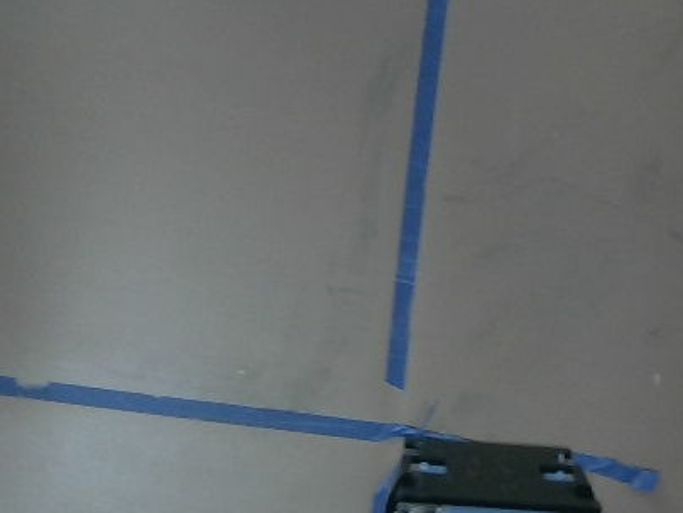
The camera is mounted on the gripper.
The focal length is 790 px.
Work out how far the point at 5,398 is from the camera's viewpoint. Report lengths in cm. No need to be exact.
41 cm.
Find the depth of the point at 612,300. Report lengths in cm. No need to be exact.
37 cm.
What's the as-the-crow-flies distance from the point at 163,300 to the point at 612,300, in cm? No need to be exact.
22 cm.
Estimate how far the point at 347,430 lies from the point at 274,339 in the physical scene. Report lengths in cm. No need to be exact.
6 cm.
